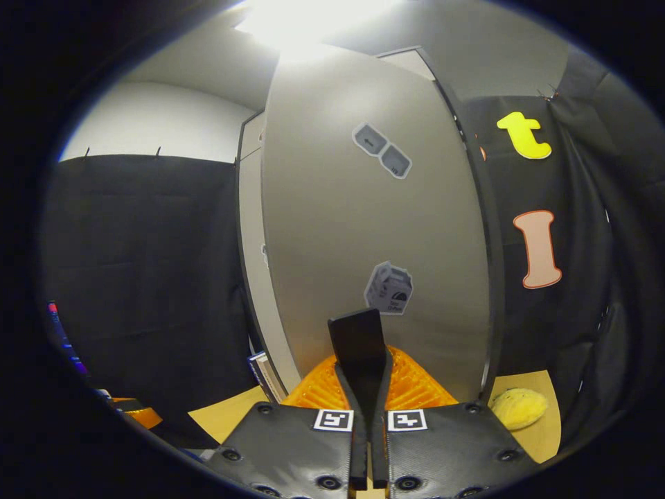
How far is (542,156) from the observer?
0.511m

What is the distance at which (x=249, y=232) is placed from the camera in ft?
1.675

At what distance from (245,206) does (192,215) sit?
873 mm

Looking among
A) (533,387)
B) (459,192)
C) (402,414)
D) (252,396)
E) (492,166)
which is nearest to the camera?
(402,414)

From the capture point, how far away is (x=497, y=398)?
1.337 feet

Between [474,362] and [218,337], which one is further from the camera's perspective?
[218,337]

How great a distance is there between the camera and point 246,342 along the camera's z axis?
1214 mm

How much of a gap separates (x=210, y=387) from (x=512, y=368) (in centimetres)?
158.7

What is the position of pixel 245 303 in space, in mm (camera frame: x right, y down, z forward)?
(-544, 367, 1258)

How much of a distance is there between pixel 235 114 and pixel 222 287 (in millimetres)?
1880

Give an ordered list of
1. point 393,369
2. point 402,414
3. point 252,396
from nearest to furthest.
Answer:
point 402,414
point 393,369
point 252,396

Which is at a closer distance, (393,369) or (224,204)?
(393,369)

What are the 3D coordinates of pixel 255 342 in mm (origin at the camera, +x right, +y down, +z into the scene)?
(-513, 653, 1242)

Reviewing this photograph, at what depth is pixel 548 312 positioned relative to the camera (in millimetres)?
509

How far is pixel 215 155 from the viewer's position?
1545mm

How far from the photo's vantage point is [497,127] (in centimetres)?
61.1

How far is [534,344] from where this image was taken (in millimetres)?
526

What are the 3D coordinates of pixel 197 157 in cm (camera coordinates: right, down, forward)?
(-112.1, -81.7, 140.0)

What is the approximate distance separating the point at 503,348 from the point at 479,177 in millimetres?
828

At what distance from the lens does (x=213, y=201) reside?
4.039 ft

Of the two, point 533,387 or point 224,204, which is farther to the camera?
point 224,204

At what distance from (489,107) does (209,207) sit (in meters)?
1.621

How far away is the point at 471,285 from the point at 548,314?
29.28 inches
